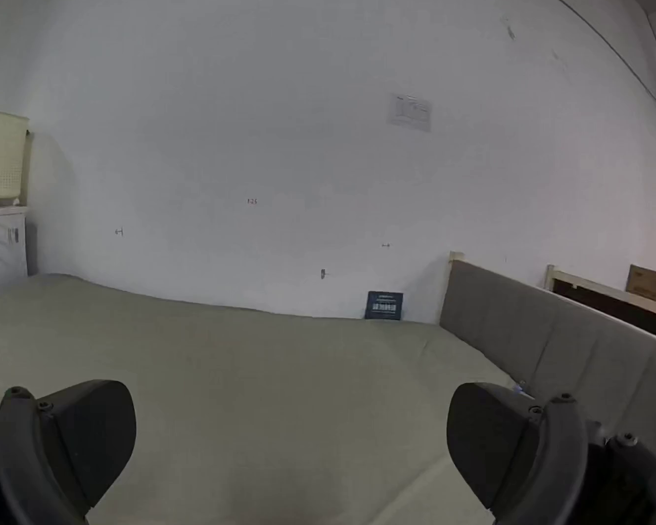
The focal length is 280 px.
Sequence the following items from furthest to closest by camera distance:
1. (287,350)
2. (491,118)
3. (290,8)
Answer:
(491,118)
(290,8)
(287,350)

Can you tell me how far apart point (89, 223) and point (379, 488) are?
1522 mm

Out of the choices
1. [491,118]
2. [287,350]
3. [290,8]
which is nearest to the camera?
[287,350]

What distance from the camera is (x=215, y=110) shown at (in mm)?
1036

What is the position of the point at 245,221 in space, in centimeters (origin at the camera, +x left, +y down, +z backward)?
(35.0, -17.3, -114.5)

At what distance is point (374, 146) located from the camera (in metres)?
1.162

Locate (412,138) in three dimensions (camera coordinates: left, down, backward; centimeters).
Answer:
(-39.9, -56.0, -117.8)

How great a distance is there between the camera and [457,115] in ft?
3.887

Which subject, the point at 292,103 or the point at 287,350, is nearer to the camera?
the point at 287,350

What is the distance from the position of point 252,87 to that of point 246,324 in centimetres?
99.8

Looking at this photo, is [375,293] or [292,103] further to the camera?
[375,293]

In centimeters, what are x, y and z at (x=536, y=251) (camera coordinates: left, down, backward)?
(-125.4, -4.9, -140.1)

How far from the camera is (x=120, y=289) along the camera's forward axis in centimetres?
108.2

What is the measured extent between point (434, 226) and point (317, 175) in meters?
0.595

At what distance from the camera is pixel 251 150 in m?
1.094

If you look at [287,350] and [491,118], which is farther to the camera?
[491,118]

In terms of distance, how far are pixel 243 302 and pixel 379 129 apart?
3.212ft

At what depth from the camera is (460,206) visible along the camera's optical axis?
4.169ft

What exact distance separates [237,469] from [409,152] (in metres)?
1.286

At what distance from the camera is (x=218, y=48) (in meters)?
0.975

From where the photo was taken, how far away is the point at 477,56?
112.9cm

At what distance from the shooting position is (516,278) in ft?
4.615

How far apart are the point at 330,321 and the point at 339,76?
107.8 centimetres
